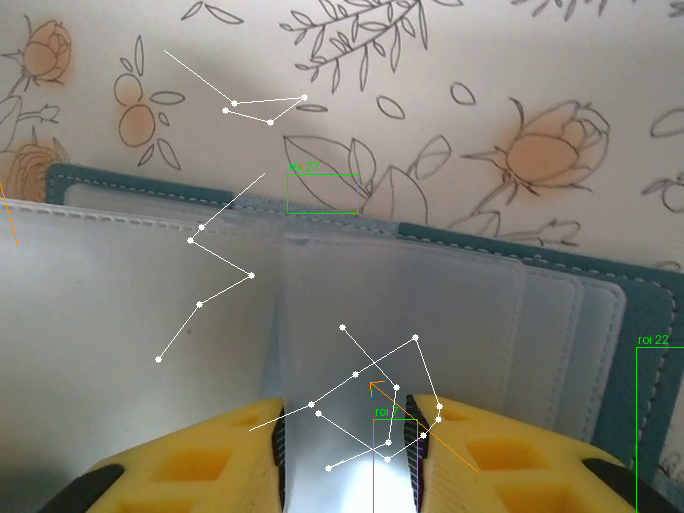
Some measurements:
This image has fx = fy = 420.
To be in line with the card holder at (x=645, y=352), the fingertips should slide 2.3 in to the right.
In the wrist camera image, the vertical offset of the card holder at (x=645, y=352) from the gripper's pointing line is 0.8 in up.
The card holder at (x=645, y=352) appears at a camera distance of 3.2 in.
